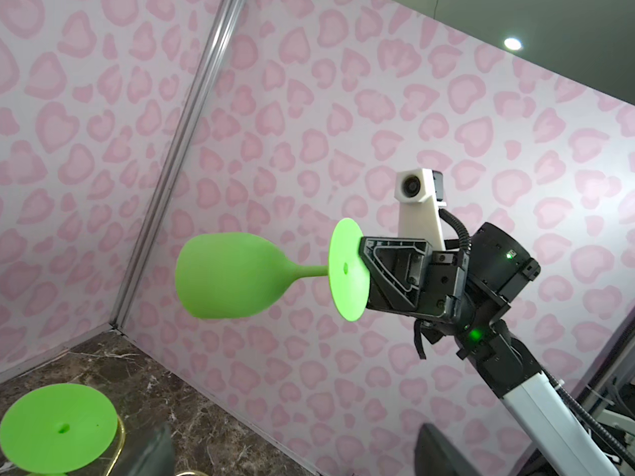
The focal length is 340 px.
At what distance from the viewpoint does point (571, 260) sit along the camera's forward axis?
0.721 m

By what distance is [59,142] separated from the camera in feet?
1.739

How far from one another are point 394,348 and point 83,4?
83.1cm

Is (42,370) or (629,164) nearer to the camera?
(42,370)

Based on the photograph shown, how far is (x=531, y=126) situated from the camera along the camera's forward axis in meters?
0.714

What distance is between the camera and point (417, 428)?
0.808 meters

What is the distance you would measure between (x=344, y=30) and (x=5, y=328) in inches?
34.15

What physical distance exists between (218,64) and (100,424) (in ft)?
2.400

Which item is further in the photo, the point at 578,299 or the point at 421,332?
the point at 578,299

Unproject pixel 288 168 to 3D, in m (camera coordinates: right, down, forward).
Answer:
(-0.073, -0.152, 0.796)

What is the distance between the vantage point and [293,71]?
0.768 m

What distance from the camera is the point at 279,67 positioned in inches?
30.36

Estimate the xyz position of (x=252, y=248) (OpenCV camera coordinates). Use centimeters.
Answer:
(-6.1, 0.9, 30.7)

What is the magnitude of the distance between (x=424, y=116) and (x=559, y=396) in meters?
0.537

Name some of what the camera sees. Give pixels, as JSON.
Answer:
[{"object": "green wine glass", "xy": [224, 277]}]

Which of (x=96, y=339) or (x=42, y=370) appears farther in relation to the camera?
(x=96, y=339)

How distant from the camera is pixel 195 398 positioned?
778 mm

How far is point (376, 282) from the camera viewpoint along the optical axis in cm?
31.4
